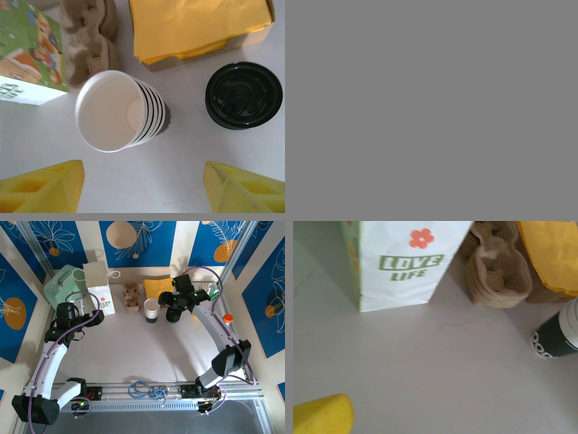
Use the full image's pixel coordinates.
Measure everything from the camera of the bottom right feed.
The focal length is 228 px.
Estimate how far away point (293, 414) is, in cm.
7.4
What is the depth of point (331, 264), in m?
0.350
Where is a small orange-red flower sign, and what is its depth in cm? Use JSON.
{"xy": [421, 238], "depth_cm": 23.1}
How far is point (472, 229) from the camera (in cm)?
38.7
